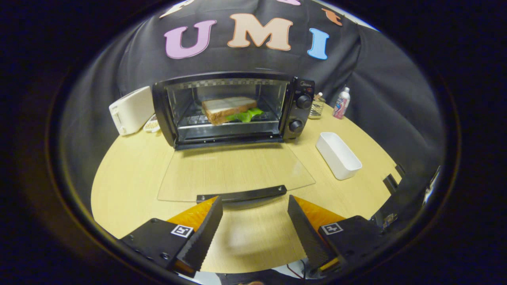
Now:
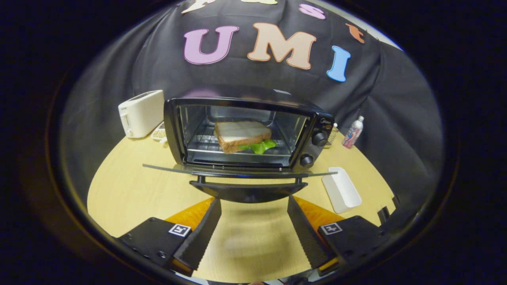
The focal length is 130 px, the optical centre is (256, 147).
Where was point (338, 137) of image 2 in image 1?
[326, 108]
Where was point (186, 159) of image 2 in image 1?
[178, 139]
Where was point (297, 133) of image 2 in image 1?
[281, 100]
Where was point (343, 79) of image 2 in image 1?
[324, 57]
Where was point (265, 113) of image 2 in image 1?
[251, 90]
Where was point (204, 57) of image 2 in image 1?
[185, 51]
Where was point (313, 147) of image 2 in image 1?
[299, 110]
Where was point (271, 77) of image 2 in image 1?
[253, 61]
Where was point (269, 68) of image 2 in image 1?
[250, 53]
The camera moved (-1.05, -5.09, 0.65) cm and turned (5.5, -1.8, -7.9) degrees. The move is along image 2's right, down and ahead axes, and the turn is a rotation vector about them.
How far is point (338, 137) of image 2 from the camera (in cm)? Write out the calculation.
Match in image 1: (326, 108)
Lens distortion: too large to triangulate
Depth by eye ≈ 62.7 cm
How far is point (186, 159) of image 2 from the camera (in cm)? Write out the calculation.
Match in image 1: (178, 139)
Lens distortion: too large to triangulate
Depth by eye ≈ 25.7 cm
